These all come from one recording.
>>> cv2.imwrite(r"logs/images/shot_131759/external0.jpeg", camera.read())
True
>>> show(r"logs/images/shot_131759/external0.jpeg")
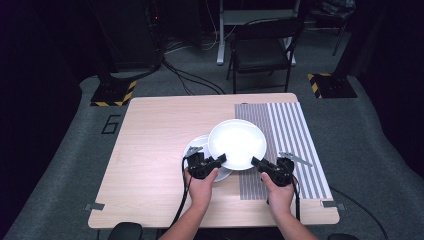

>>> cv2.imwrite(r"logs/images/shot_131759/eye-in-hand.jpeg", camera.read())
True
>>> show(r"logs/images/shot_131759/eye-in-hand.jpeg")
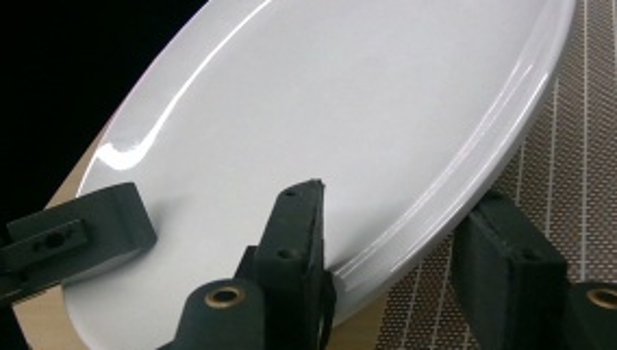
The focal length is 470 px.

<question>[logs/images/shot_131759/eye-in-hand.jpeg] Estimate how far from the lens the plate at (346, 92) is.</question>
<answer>17.3 cm</answer>
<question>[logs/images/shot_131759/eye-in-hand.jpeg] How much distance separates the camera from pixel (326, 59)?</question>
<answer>19.0 cm</answer>
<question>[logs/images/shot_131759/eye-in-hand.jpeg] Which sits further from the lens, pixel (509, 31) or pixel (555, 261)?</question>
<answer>Pixel (509, 31)</answer>
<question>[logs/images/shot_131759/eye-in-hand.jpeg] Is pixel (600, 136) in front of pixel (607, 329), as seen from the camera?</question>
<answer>Nope</answer>
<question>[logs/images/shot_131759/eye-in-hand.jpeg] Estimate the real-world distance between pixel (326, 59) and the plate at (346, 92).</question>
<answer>2.4 cm</answer>
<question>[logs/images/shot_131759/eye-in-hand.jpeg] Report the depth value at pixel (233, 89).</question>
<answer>21.8 cm</answer>
